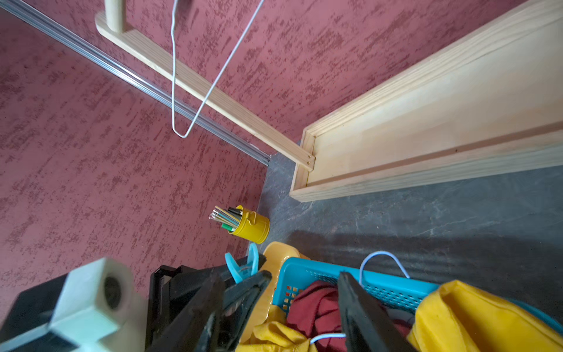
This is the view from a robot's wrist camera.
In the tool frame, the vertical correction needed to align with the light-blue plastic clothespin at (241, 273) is 5.5 centimeters down.
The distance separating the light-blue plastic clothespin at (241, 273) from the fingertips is 7.9 centimeters.
